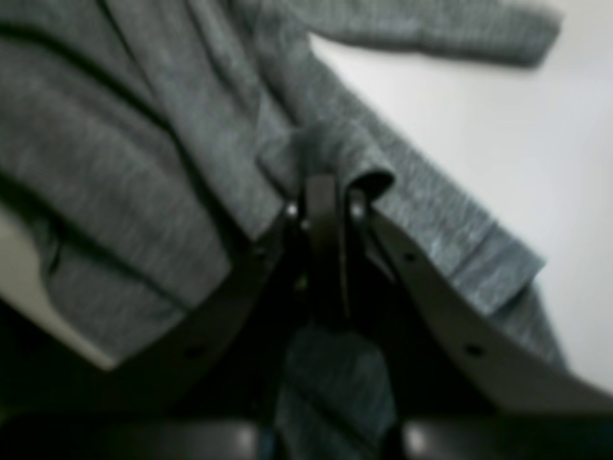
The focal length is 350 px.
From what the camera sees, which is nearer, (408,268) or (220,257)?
(408,268)

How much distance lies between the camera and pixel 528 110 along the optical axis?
9.45 inches

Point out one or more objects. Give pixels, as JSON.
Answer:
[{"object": "t-shirt", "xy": [151, 160]}]

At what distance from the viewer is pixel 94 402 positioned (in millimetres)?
50

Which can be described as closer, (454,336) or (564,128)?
(454,336)

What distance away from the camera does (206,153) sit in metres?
0.19

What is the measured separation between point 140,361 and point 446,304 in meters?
0.06

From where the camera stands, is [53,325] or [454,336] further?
[53,325]

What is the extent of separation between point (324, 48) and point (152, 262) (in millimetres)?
186

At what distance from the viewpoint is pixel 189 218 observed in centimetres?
19.5

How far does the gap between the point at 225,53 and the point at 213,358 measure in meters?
0.20

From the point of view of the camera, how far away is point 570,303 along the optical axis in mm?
201

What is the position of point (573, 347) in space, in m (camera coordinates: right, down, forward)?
(0.160, 0.070, 0.194)

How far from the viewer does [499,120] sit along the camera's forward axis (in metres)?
0.24

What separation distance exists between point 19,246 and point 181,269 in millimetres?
92

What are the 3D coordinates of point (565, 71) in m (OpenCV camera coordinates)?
(0.199, -0.122, 0.250)

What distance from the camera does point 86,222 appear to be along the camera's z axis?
0.19 meters

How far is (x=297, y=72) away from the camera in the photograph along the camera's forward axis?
20.8 centimetres
